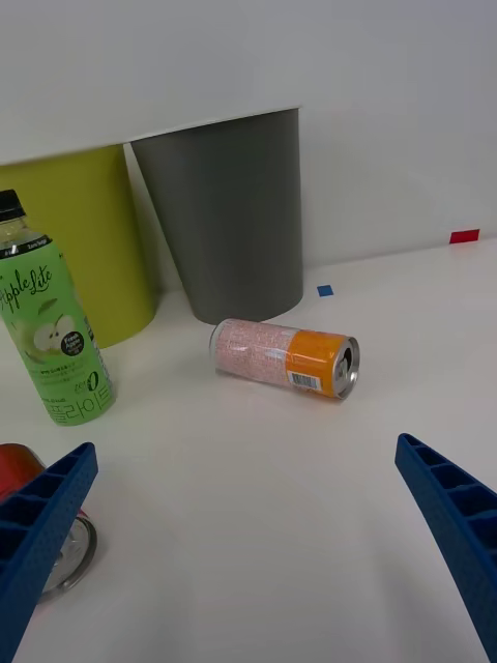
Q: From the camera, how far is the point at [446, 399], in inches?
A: about 12.7 in
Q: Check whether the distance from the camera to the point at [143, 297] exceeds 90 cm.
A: no
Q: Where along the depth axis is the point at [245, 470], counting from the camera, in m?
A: about 0.291 m
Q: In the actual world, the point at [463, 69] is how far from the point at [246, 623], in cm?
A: about 65.2 cm
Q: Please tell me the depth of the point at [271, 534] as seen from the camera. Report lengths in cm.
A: about 24.2 cm
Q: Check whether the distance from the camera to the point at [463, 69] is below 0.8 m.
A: yes
